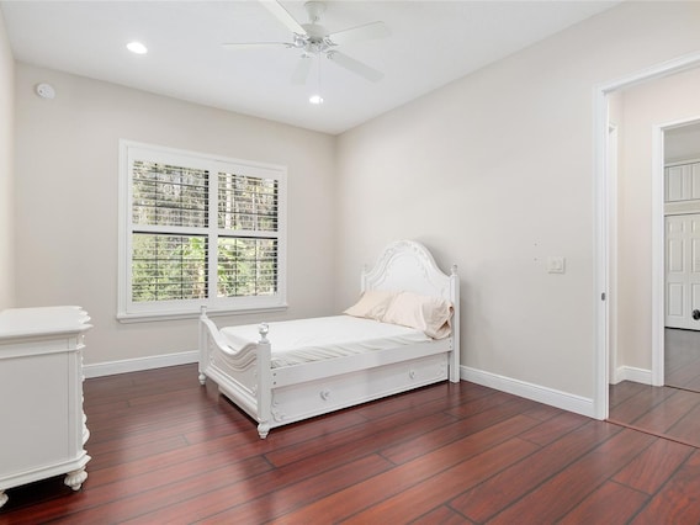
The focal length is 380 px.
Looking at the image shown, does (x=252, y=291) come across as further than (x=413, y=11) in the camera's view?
Yes

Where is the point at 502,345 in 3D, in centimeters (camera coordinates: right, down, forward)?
(136, 74, 346)

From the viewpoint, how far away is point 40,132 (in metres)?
3.51

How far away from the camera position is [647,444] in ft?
8.00

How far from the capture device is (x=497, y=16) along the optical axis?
9.34 ft

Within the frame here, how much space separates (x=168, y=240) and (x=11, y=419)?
103 inches

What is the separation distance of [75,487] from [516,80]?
4.17 meters

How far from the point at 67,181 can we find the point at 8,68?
0.99 metres

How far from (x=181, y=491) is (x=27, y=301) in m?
2.70

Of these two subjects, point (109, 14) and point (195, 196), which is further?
point (195, 196)

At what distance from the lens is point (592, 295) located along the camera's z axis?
2.86m

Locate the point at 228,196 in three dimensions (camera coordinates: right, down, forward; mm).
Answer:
(-1461, -793, 4606)

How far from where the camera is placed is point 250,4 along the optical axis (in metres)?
2.68

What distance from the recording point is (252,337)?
10.1ft

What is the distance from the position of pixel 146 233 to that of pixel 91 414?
6.17 ft

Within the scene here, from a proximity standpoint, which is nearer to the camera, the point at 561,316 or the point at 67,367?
the point at 67,367

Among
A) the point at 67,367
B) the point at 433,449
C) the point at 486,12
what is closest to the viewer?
the point at 67,367

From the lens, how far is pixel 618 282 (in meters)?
3.77

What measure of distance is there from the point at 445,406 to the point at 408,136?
9.45 feet

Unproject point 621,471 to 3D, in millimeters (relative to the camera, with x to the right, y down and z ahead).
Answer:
(1489, 1145, 2132)

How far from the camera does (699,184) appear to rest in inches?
240

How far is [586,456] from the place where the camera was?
2295 millimetres

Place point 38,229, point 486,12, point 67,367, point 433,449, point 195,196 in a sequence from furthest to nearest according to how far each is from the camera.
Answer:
1. point 195,196
2. point 38,229
3. point 486,12
4. point 433,449
5. point 67,367
